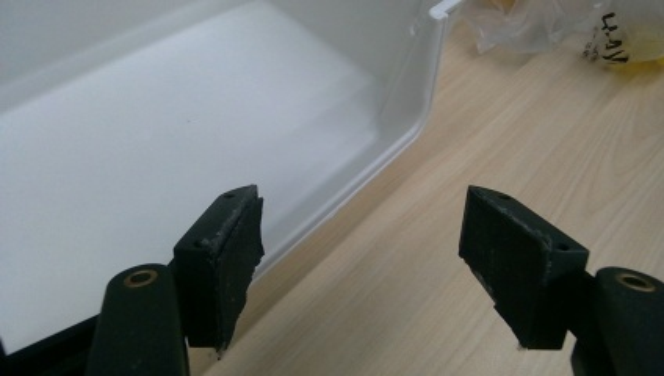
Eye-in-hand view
the spot at [489, 66] depth (from camera)	254 mm
the spot at [581, 94] depth (from camera)	248 mm
the spot at [249, 309] depth (from camera)	159 mm
the spot at [321, 339] depth (from camera)	155 mm
the spot at [237, 271] depth (from camera)	79 mm
the spot at [140, 129] depth (from camera)	203 mm
the spot at [171, 213] camera range	179 mm
